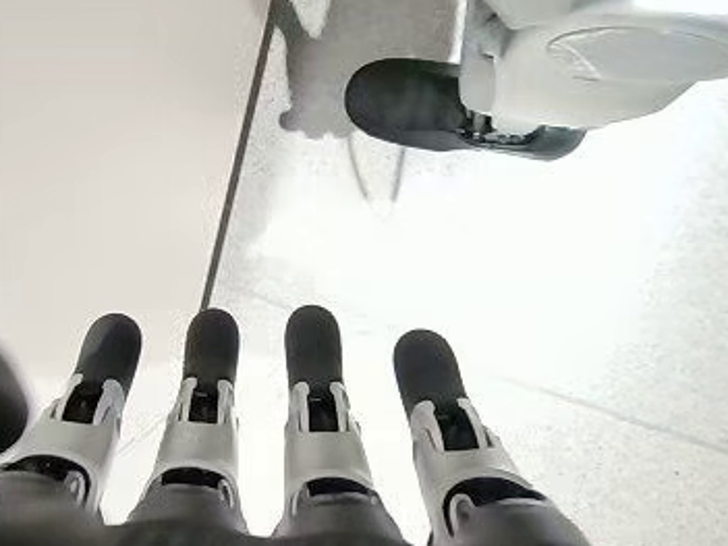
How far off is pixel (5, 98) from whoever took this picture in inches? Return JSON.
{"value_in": 8.7}

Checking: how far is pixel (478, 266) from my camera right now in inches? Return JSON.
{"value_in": 21.6}

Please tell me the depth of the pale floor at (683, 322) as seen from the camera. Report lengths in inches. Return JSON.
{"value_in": 21.6}

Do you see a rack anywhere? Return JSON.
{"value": false}

